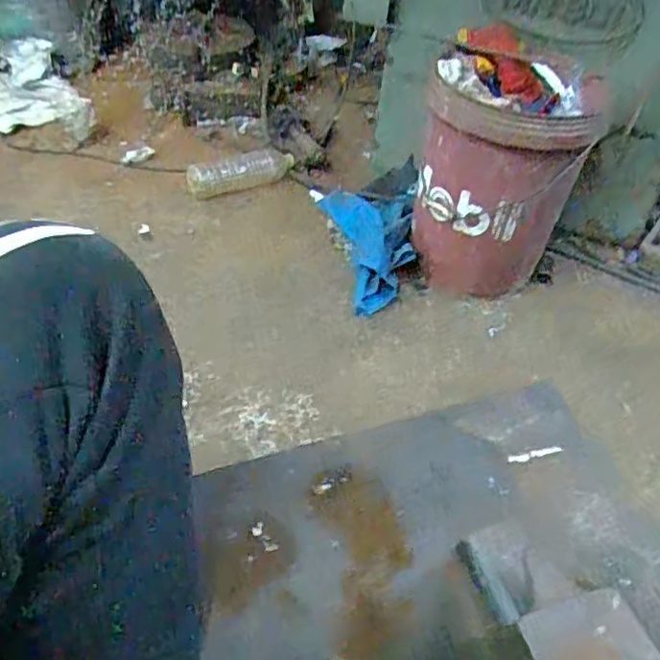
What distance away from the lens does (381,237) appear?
49.93 inches

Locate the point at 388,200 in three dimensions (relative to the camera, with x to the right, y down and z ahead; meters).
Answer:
(0.126, -0.277, 1.337)

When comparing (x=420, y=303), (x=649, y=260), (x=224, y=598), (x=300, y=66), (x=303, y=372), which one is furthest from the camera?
(x=300, y=66)

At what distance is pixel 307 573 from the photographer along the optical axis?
438 mm

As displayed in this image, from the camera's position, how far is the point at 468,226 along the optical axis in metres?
1.08

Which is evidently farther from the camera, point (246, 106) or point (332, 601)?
point (246, 106)

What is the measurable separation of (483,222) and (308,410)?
0.44m

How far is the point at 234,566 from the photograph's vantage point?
0.43m

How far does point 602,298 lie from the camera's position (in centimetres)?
121.8

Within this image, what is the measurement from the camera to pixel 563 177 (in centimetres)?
103.5

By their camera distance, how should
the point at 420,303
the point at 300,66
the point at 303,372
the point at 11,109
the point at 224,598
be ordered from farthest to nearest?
the point at 300,66 → the point at 11,109 → the point at 420,303 → the point at 303,372 → the point at 224,598

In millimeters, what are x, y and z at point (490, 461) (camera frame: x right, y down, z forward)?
(131, 107, 511)

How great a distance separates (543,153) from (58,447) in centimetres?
88.1

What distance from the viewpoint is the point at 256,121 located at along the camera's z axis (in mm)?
1564

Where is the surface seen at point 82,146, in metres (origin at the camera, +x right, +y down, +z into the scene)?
(-0.568, -0.421, 1.439)

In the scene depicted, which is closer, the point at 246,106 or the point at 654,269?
the point at 654,269

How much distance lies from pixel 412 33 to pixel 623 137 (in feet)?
1.45

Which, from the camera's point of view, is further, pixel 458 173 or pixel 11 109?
pixel 11 109

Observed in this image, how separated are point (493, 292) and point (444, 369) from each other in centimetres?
20.0

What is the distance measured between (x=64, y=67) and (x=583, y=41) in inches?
46.94

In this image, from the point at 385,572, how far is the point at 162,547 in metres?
0.16

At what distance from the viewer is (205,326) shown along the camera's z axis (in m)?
1.36

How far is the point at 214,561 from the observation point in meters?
0.42
